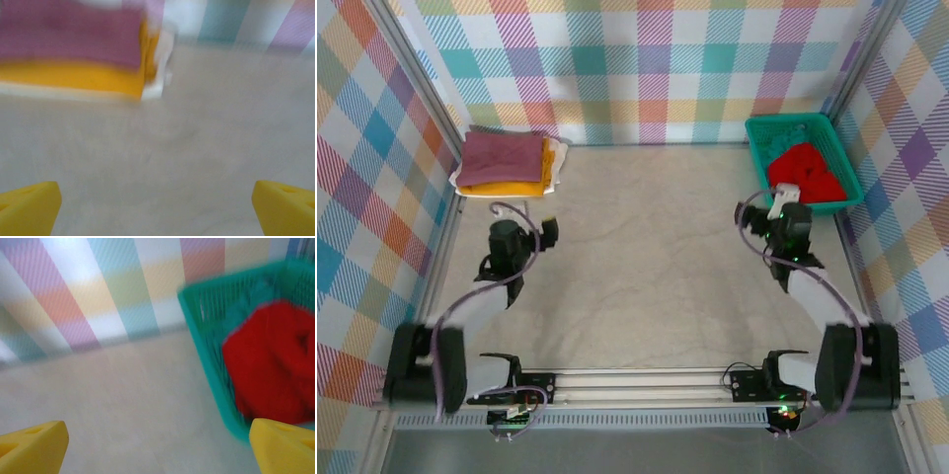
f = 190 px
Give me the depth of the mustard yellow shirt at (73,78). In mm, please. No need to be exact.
275 mm.
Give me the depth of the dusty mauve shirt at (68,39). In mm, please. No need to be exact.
292 mm.
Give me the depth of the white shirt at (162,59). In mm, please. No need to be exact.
345 mm.
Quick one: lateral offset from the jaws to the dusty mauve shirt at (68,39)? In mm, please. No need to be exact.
131 mm to the left.
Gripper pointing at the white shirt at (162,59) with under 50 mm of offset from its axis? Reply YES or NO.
YES.
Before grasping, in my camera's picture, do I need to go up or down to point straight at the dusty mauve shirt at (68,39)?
Up.
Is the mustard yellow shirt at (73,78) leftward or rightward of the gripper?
Left.
